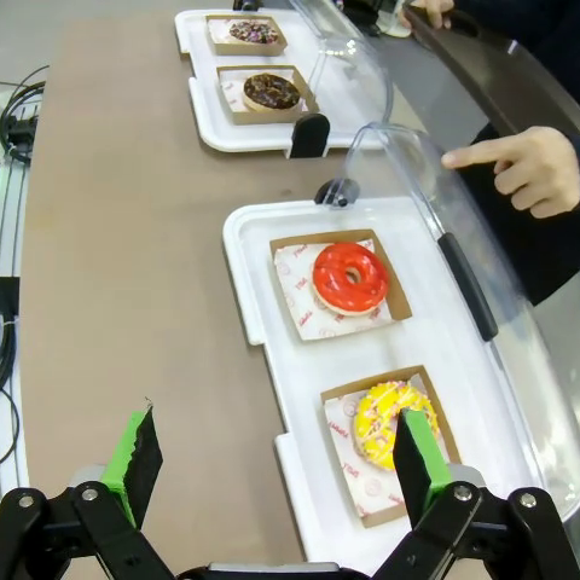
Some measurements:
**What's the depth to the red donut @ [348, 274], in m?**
0.509m.

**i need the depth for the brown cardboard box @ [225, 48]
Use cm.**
71.2cm.

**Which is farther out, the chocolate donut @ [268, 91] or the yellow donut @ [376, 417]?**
The chocolate donut.

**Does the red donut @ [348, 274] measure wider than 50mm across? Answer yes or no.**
Yes.

